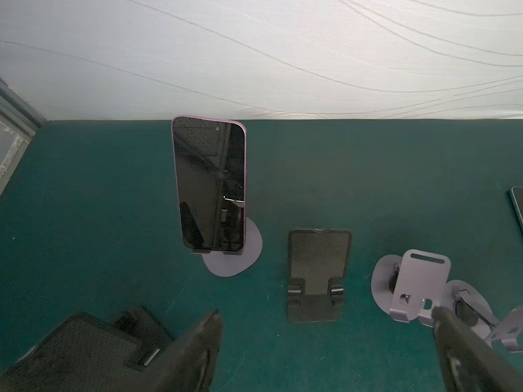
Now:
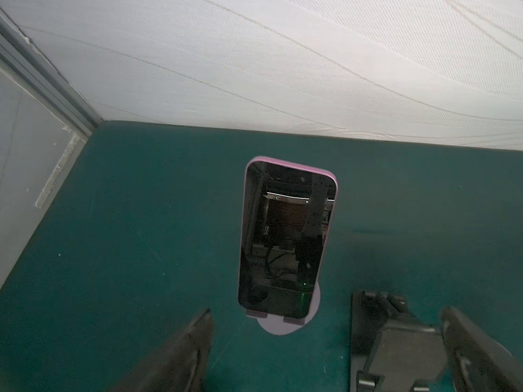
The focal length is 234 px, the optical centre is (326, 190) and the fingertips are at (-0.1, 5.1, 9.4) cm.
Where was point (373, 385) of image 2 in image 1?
[299, 292]
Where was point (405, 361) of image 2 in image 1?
[316, 261]
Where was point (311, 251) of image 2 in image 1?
[231, 185]
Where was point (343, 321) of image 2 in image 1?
[282, 259]
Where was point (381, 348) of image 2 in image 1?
[294, 252]
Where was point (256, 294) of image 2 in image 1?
[198, 235]
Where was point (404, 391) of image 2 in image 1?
[324, 292]
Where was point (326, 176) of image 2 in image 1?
[233, 124]
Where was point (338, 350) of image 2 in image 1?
[279, 281]
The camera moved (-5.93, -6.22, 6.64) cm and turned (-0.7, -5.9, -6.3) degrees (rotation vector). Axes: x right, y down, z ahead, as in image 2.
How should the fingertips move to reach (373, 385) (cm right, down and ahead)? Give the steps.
Same point in image 1: (299, 292)
Lens distortion: small
Corrected for the turn = (299, 292) rotated by (0.7, 5.9, 6.3) degrees = (313, 286)
Parallax in y = 286 − 385 = -99 px
Pixels from centre = 286 − 190 = 96 px
Depth = (focal length × move down − pixels from centre × move ahead) / parallax = (234 × (-6.22) − 96 × 6.64) / (-99) = (-1455.48 − 637.44) / (-99) = -2092.92 / (-99) = 21.1 cm
Right of the camera ≈ 4.3 cm
Down from the camera ≈ 16.5 cm
Offset = (right, down, depth) − fingertips = (4.3, 16.5, 21.1) − (-0.1, 5.1, 9.4) = (4.4, 11.4, 11.7) cm
Between the fingers? no
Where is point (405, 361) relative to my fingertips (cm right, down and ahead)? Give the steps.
Same point in image 1: (316, 261)
Lens distortion: small
Corrected for the turn = (316, 261) rotated by (0.7, 5.9, 6.3) degrees = (333, 258)
Parallax in y = 258 − 361 = -103 px
Pixels from centre = 258 − 190 = 68 px
Depth = (focal length × move down − pixels from centre × move ahead) / parallax = (234 × (-6.22) − 68 × 6.64) / (-103) = (-1455.48 − 451.52) / (-103) = -1907 / (-103) = 18.5 cm
Right of the camera ≈ 6.3 cm
Down from the camera ≈ 12.7 cm
Offset = (right, down, depth) − fingertips = (6.3, 12.7, 18.5) − (-0.1, 5.1, 9.4) = (6.4, 7.6, 9.1) cm
Between the fingers? no
